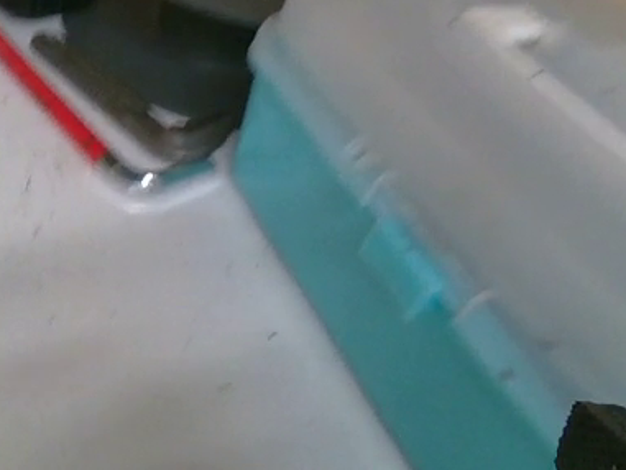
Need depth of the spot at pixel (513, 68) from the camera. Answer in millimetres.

200 mm.

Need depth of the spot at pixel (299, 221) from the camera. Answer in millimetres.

270 mm.

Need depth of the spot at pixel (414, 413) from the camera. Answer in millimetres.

230 mm.

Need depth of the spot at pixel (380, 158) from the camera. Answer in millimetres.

226 mm.

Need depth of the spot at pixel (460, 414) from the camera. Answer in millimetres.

211 mm.

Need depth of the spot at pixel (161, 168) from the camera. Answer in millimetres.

298 mm.

